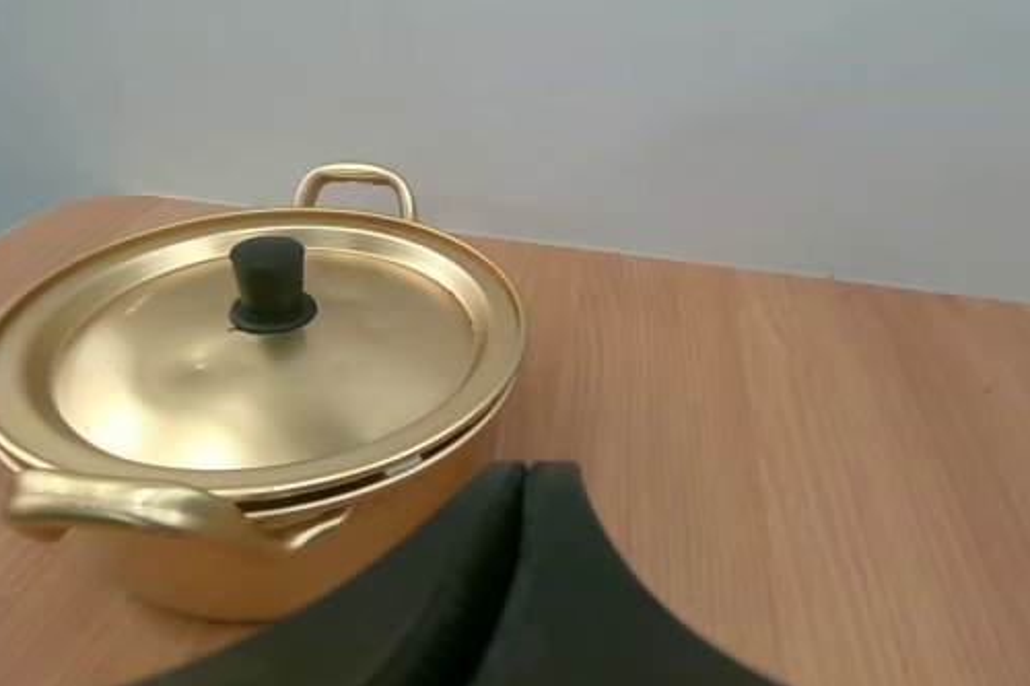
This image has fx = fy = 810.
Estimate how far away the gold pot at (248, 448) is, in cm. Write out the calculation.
Real size ~ 16.0 cm
Opposite edges: (11, 497), (522, 309)
Apparent size = sqrt((522 - 11)**2 + (497 - 309)**2) = 544 px
Depth = focal length * real size / apparent size = 810 * 16.0 / 544 = 23.8 cm
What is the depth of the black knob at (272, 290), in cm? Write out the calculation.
Real size ~ 3.1 cm
Opposite edges: (272, 235), (272, 332)
Apparent size = 332 - 235 = 97 px
Depth = focal length * real size / apparent size = 810 * 3.1 / 97 = 25.9 cm
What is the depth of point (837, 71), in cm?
43.6
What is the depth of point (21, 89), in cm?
47.0
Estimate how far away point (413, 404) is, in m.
0.24
